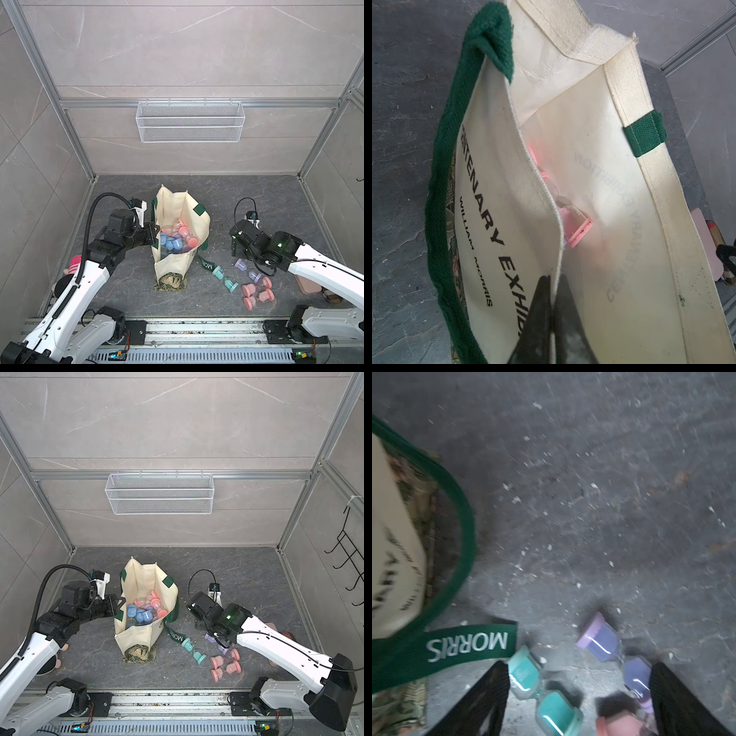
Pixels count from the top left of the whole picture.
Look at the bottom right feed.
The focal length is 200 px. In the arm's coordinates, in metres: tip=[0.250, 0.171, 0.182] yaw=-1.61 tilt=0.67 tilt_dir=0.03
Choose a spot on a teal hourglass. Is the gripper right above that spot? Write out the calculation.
Teal hourglass: at (543, 696)
Going straight down, the gripper lands at: (591, 630)
Error right in the image ~ -0.059 m
Error up in the image ~ -0.077 m
Image right, in the arm's axes = (cos(yaw), sin(yaw)) = (cos(-1.61), sin(-1.61)) = (-0.039, -0.999)
Image up, in the arm's axes = (-sin(yaw), cos(yaw)) = (0.999, -0.039)
Move = error right * image right + error up * image up = -0.059 * (-0.039, -0.999) + (-0.077) * (0.999, -0.039) = (-0.075, 0.062) m
New position = tip + move = (0.250, 0.171) + (-0.075, 0.062) = (0.175, 0.233) m
Distance to move = sqrt((-0.075)**2 + 0.062**2) = 0.097 m
Lined up (within 0.02 m)? 0.097 >= 0.02, so no
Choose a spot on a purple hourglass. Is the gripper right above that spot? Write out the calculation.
Purple hourglass: at (601, 644)
Going straight down, the gripper lands at: (591, 630)
Error right in the image ~ 0.011 m
Error up in the image ~ -0.015 m
Image right, in the arm's axes = (cos(yaw), sin(yaw)) = (cos(-1.61), sin(-1.61)) = (-0.039, -0.999)
Image up, in the arm's axes = (-sin(yaw), cos(yaw)) = (0.999, -0.039)
Move = error right * image right + error up * image up = 0.011 * (-0.039, -0.999) + (-0.015) * (0.999, -0.039) = (-0.015, -0.010) m
New position = tip + move = (0.250, 0.171) + (-0.015, -0.010) = (0.235, 0.161) m
Distance to move = sqrt((-0.015)**2 + (-0.010)**2) = 0.018 m
Lined up (within 0.02 m)? 0.018 < 0.02, so yes
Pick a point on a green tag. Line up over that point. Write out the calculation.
Green tag: at (468, 644)
Going straight down, the gripper lands at: (591, 630)
Error right in the image ~ -0.137 m
Error up in the image ~ -0.017 m
Image right, in the arm's axes = (cos(yaw), sin(yaw)) = (cos(-1.61), sin(-1.61)) = (-0.039, -0.999)
Image up, in the arm's axes = (-sin(yaw), cos(yaw)) = (0.999, -0.039)
Move = error right * image right + error up * image up = -0.137 * (-0.039, -0.999) + (-0.017) * (0.999, -0.039) = (-0.012, 0.138) m
New position = tip + move = (0.250, 0.171) + (-0.012, 0.138) = (0.238, 0.309) m
Distance to move = sqrt((-0.012)**2 + 0.138**2) = 0.139 m
Lined up before the move (within 0.02 m)? 0.139 >= 0.02, so no
